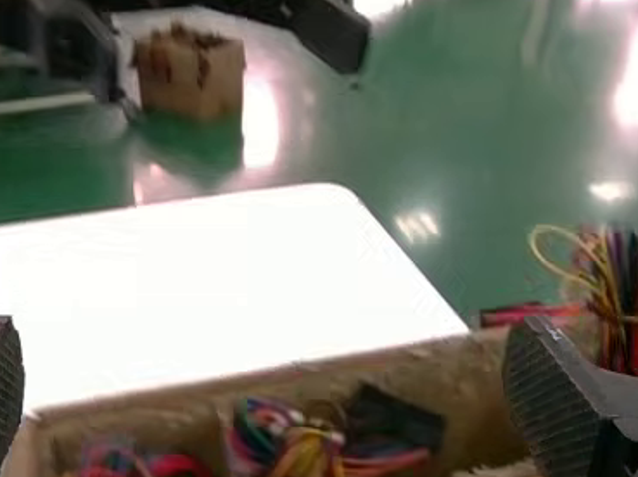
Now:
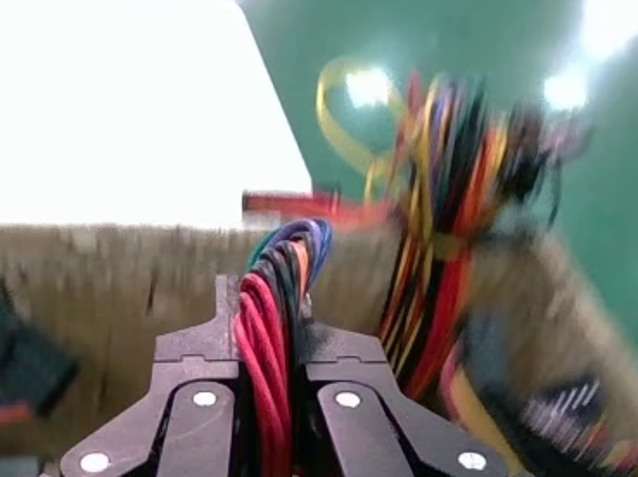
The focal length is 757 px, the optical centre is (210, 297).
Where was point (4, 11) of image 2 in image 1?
[172, 226]
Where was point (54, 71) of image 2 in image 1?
[227, 263]
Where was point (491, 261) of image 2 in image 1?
out of view
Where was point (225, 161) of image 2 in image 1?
[382, 305]
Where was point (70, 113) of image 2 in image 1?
[251, 292]
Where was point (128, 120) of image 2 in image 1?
[297, 288]
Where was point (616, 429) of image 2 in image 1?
out of view
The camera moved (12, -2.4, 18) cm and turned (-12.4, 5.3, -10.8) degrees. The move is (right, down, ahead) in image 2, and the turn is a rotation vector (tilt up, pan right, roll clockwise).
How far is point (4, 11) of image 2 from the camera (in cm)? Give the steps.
Match in image 1: (172, 226)
Lens distortion: small
Without the rotation = (172, 226) rotated by (12.4, -5.3, 10.8) degrees = (129, 41)
Shift in x = 129 - 4 = 125 px
Pixels from centre = 129 - 210 = -81 px
Depth = (focal length * move right - pixels from centre * move ahead) / shift = (757 * 12 - (-81) * 18) / 125 = (9084 - (-1458)) / 125 = 10542 / 125 = 84.3 cm
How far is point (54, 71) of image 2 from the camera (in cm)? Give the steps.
Match in image 1: (227, 263)
Lens distortion: small
Without the rotation = (227, 263) rotated by (12.4, -5.3, 10.8) degrees = (179, 92)
Shift in x = 179 - 54 = 125 px
Pixels from centre = 179 - 210 = -31 px
Depth = (focal length * move right - pixels from centre * move ahead) / shift = (757 * 12 - (-31) * 18) / 125 = (9084 - (-558)) / 125 = 9642 / 125 = 77.1 cm
